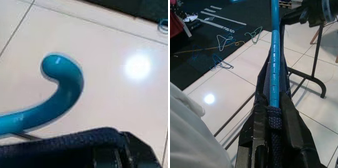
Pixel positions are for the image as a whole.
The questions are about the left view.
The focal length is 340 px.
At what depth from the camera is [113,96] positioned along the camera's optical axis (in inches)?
36.98

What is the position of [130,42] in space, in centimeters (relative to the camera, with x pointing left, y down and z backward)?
(-14.7, -12.8, -105.3)

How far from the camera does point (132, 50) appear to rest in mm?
1037

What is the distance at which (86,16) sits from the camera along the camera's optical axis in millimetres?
1091

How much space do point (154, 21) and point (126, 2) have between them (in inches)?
4.68

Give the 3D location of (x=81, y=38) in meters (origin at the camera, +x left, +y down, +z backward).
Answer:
(0.006, -0.139, -1.039)

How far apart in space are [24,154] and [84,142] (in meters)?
0.02

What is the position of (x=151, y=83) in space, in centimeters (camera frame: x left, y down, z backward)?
(-19.8, -0.1, -97.6)

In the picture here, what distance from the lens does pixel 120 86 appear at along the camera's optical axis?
95.7 centimetres

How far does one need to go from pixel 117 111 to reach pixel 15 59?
12.85 inches

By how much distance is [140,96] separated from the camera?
0.95 meters

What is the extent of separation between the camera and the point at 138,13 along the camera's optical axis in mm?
1119

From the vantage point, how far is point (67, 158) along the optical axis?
0.316 feet

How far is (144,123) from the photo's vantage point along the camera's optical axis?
901 millimetres

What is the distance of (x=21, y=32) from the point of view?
101.9cm

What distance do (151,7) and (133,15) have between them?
0.238 ft
